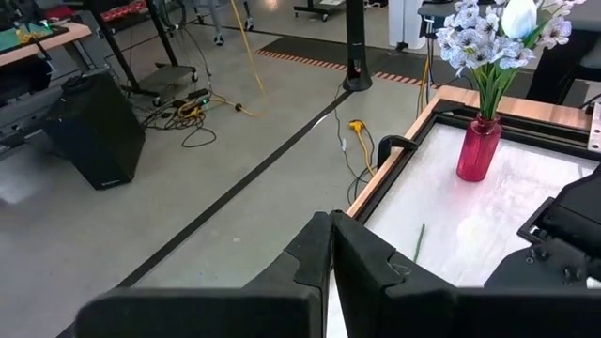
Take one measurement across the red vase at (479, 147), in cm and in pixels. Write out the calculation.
True span ≈ 5.3 cm
Endpoints: (463, 143), (494, 152)
Apparent span = √((494 − 463)² + (152 − 143)²) = 32 px
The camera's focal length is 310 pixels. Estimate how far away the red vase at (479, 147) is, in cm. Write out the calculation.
Distance from the camera = focal length × true span ÷ apparent span = 310 × 5.3 ÷ 32 = 51.3 cm
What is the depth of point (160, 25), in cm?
289.2
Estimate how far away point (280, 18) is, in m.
4.121
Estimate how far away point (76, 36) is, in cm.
198.5
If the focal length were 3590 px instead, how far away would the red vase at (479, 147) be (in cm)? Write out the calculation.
Distance from the camera = focal length × true span ÷ apparent span = 3590 × 5.3 ÷ 32 = 594.6 cm
